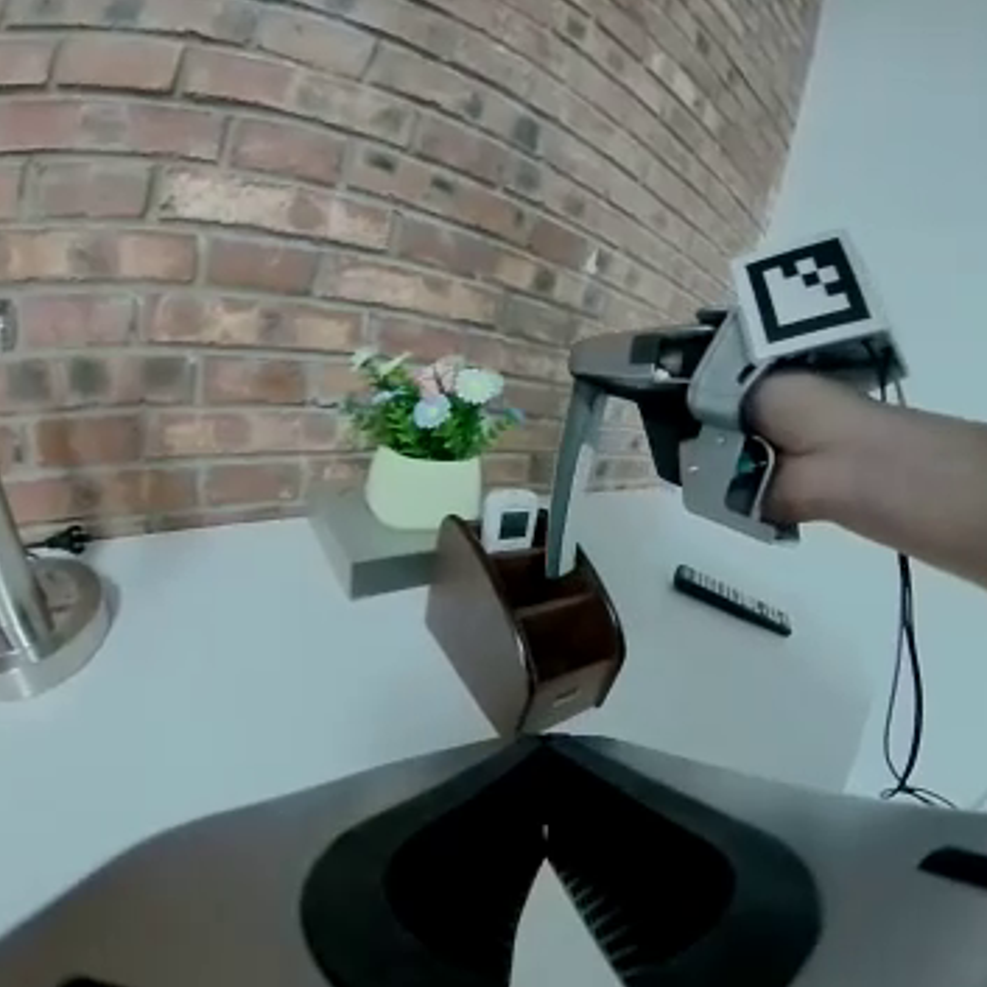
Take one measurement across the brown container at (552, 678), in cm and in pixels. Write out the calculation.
True span ≈ 14.3 cm
Opposite edges: (450, 660), (592, 566)
Span in pixels = √((592 - 450)² + (660 - 566)²) = 170 px
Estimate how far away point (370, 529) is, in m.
0.419
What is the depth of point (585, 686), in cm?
32.5
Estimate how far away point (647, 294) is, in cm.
68.6
